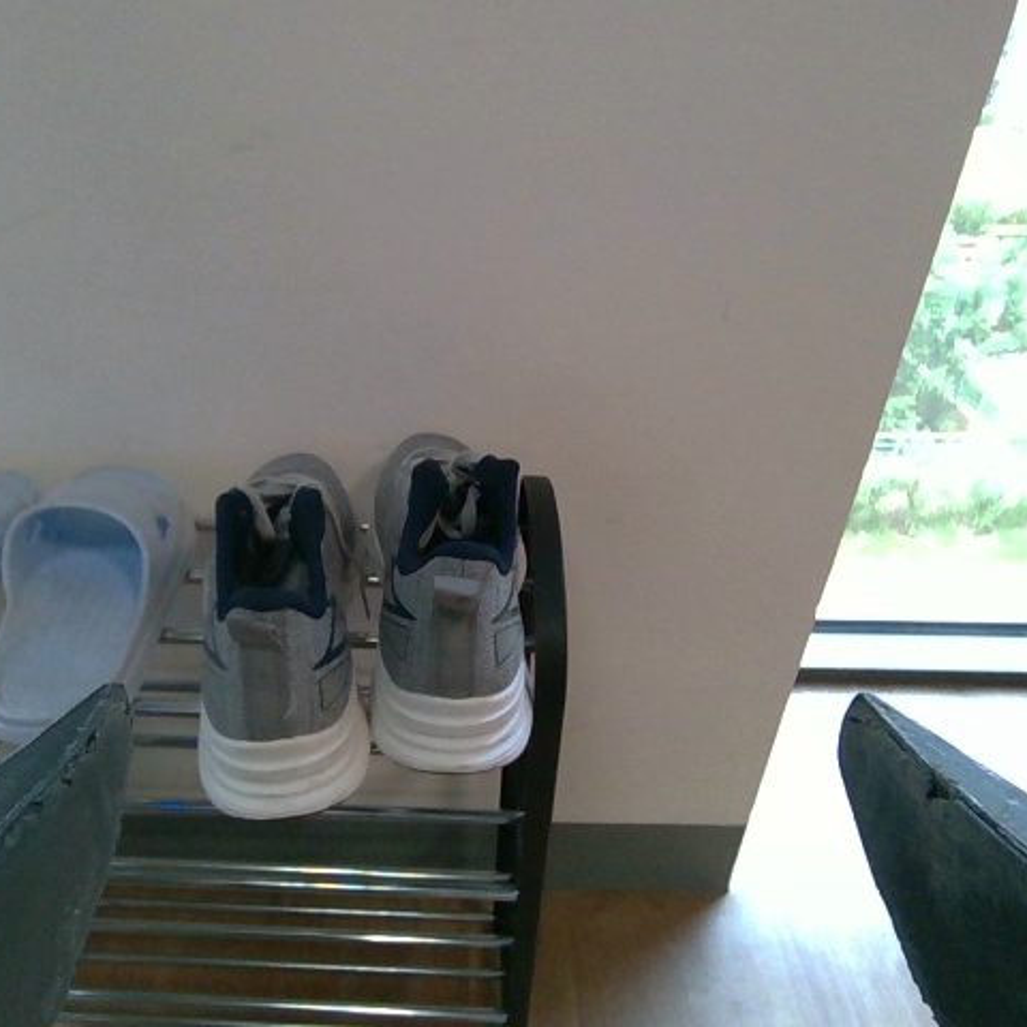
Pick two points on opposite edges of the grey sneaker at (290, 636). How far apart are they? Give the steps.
True span ~ 7.0 cm
Edge pixels: (206, 636), (347, 636)
Span in pixels = 347 - 206 = 141 px
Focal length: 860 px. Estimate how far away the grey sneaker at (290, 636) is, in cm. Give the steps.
Distance from the camera = focal length * true span / span in pixels = 860 * 7.0 / 141 = 42.7 cm
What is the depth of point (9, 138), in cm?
50.4
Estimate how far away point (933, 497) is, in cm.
121.9
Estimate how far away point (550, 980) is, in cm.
86.1
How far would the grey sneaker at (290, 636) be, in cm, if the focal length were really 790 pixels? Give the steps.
Distance from the camera = focal length * true span / span in pixels = 790 * 7.0 / 141 = 39.2 cm
